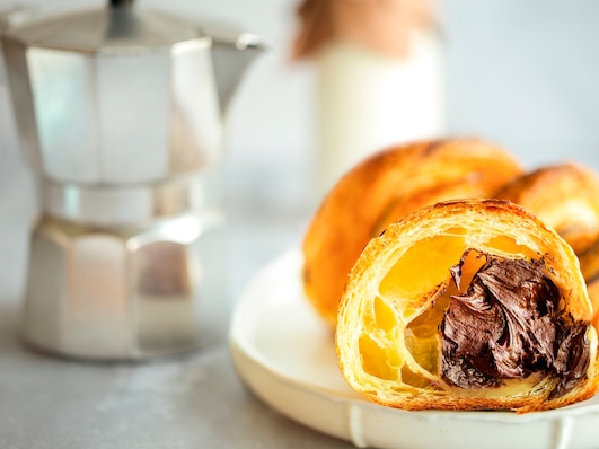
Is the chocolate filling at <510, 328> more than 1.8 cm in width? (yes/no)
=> yes
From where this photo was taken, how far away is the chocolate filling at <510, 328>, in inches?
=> I'd estimate 16.8 in.
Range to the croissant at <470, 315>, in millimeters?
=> Looks like 429 mm.
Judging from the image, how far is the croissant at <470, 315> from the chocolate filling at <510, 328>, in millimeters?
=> approx 11 mm
